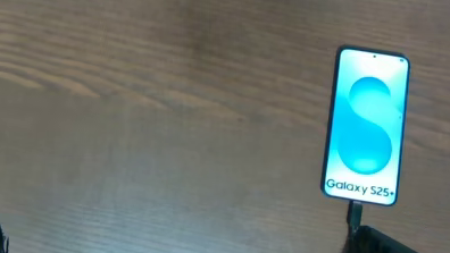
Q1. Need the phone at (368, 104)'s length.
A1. Tip to tip, the phone at (368, 104) measures about 156mm.

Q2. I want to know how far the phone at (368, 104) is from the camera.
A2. In this image, the depth of the phone at (368, 104) is roughly 380mm.

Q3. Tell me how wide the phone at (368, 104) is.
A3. The true width of the phone at (368, 104) is 76mm.

